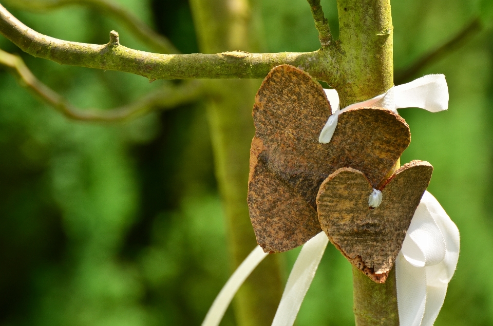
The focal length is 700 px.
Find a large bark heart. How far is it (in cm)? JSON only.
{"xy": [306, 157], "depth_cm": 32.8}
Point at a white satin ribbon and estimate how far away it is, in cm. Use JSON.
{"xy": [394, 100], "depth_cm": 33.5}
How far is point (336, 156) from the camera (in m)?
0.327
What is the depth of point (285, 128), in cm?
32.9
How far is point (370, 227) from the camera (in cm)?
32.8
